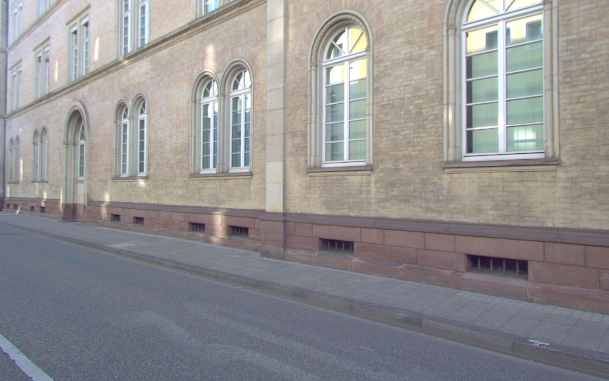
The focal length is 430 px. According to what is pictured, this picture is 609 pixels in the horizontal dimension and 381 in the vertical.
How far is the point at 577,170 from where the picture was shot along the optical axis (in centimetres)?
525

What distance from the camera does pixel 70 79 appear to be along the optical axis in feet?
63.9

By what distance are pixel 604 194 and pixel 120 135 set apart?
1501 cm

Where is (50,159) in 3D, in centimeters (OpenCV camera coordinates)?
(-1238, -148, 2095)

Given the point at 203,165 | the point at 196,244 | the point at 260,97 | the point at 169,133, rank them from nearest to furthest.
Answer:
the point at 260,97, the point at 196,244, the point at 203,165, the point at 169,133

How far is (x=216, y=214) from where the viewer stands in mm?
10911

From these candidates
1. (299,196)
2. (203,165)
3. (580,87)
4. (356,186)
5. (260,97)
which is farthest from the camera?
(203,165)

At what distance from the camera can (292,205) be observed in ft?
28.6

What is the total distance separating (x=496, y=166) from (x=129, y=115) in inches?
498

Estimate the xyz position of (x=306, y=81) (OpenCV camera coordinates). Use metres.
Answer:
(0.05, -2.11, 8.48)

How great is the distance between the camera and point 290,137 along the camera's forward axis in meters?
8.78

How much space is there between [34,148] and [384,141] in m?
22.7

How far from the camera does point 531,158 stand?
555 centimetres

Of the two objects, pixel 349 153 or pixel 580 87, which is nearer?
pixel 580 87

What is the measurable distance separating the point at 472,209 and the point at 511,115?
140 cm

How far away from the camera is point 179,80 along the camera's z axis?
41.2 feet

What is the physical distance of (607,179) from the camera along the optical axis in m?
5.03

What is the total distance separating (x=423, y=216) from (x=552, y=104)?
2.34m

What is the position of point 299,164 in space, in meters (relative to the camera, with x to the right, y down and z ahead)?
(-0.09, -0.51, 8.57)

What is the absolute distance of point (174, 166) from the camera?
498 inches

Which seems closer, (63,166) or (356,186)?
(356,186)

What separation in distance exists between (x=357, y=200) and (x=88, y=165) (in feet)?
45.3
